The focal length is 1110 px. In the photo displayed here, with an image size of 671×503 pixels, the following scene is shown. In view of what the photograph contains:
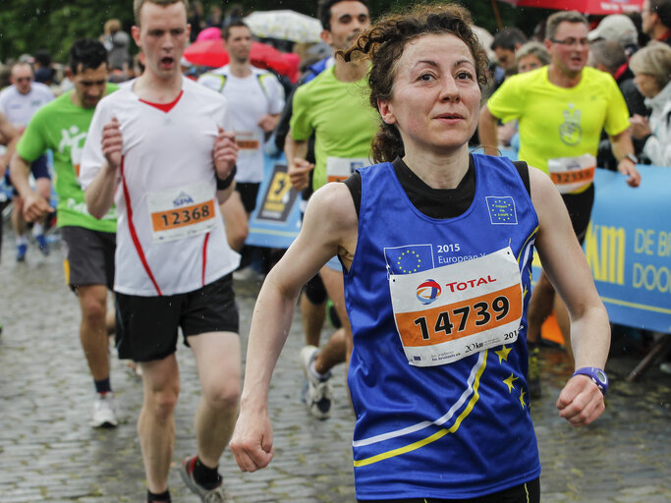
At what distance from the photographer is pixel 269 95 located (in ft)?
34.3

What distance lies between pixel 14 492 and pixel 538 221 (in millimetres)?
3554

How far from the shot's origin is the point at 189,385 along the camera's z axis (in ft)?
25.1

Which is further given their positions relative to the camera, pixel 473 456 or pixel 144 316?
pixel 144 316

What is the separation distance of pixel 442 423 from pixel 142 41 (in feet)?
9.99

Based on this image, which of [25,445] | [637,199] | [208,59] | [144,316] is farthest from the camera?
[208,59]

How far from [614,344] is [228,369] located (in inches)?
168

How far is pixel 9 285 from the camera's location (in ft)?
41.1

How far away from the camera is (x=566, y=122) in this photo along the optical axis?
7.00 meters

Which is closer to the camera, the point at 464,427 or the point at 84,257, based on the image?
the point at 464,427

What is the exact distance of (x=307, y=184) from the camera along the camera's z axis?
6265 mm

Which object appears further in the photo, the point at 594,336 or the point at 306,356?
the point at 306,356

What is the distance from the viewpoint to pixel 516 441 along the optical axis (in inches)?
110

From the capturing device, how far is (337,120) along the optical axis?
627cm

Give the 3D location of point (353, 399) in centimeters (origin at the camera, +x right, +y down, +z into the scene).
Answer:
(5, 39, 290)

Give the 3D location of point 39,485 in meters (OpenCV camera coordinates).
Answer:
(-1.48, 1.17, 5.54)

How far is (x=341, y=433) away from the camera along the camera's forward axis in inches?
251

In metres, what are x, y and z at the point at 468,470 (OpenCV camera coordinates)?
(0.32, 0.53, 2.72)

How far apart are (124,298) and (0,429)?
2.06 metres

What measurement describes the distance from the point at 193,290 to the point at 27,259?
1034cm

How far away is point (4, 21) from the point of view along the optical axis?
35324mm

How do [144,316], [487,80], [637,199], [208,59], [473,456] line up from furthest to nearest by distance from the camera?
[208,59] → [637,199] → [144,316] → [487,80] → [473,456]

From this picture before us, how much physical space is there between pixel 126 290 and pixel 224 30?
6004 millimetres
